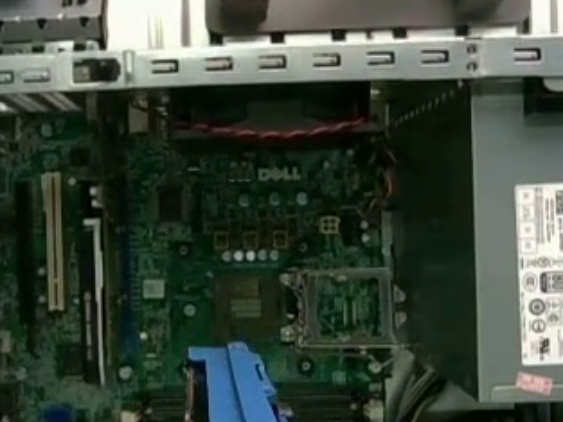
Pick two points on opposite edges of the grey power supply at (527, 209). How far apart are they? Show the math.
Real size ≈ 12.4 cm
Opposite edges: (526, 95), (531, 386)
Apparent size = sqrt((531 - 526)^2 + (386 - 95)^2) = 291 px
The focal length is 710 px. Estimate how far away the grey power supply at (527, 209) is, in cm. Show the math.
Depth = focal length * real size / apparent size = 710 * 12.4 / 291 = 30.3 cm
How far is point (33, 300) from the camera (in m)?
0.446
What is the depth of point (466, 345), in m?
0.318
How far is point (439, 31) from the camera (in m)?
0.455
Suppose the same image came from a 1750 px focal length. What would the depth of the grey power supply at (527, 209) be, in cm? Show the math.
Depth = focal length * real size / apparent size = 1750 * 12.4 / 291 = 74.6 cm
